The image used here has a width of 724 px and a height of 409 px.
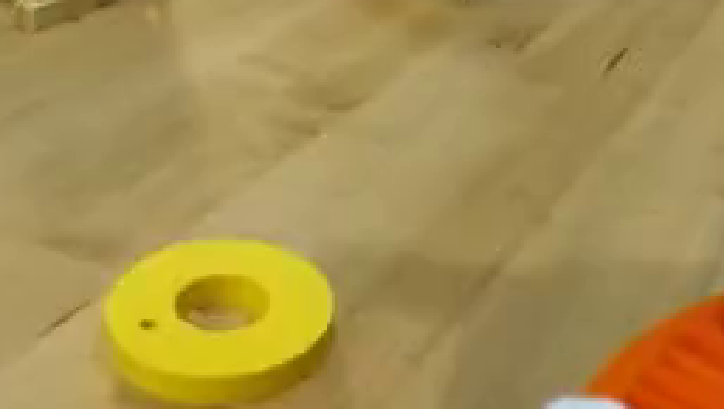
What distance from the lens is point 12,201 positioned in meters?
0.505

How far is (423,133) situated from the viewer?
580 millimetres

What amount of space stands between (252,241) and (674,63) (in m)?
0.357

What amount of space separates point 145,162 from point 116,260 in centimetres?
8.6

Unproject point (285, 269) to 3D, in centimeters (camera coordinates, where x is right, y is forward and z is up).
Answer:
(-3.1, 44.4, -2.8)

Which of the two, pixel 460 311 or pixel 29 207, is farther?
pixel 29 207

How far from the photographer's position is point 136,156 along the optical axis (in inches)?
21.45

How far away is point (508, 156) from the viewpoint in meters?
0.562

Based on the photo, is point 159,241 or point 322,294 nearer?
point 322,294

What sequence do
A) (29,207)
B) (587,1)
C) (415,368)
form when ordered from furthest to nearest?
(587,1) > (29,207) > (415,368)

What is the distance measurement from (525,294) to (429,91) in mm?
200

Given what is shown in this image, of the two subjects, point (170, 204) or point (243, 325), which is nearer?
point (243, 325)

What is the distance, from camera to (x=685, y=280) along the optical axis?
18.56 inches

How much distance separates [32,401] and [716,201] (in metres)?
0.348

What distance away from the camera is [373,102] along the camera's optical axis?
61.0 centimetres

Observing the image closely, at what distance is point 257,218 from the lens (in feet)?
1.646

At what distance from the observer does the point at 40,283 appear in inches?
17.85

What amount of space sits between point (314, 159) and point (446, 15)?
224mm

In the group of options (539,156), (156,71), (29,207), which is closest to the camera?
(29,207)

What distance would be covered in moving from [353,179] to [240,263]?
10.9cm

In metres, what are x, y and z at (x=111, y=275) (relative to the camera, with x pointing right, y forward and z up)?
(-0.107, 0.461, -0.031)

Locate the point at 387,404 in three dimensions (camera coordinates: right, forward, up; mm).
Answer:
(10, 396, -78)

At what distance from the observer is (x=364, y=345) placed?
0.425m
